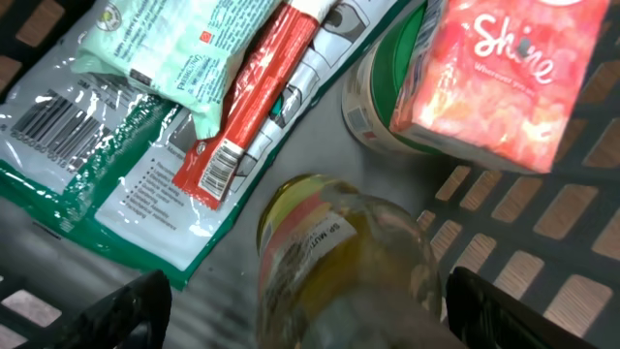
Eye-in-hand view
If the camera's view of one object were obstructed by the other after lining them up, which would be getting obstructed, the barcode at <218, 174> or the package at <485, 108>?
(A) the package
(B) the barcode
B
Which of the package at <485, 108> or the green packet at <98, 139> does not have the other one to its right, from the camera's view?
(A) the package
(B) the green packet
A
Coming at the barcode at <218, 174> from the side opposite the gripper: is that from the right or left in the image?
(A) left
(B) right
A
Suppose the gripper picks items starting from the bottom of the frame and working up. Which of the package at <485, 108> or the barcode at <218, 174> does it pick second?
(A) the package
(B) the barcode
A
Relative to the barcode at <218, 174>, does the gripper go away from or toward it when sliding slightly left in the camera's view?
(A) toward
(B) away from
A
